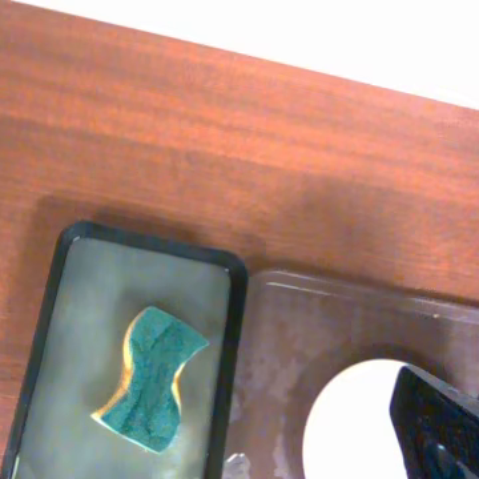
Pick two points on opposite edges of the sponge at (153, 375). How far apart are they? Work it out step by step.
Physical span: about 11.3 cm
Endpoints: (128, 438), (177, 319)
Apparent span = sqrt((177 - 128)^2 + (438 - 319)^2) = 129 px
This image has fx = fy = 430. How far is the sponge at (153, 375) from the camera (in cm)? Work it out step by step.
Depth = focal length * physical span / apparent span = 430 * 11.3 / 129 = 37.7 cm
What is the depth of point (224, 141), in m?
0.510
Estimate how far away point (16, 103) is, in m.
0.470
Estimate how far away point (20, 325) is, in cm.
41.2
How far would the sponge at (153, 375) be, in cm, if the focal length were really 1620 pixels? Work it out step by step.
Depth = focal length * physical span / apparent span = 1620 * 11.3 / 129 = 141.9 cm
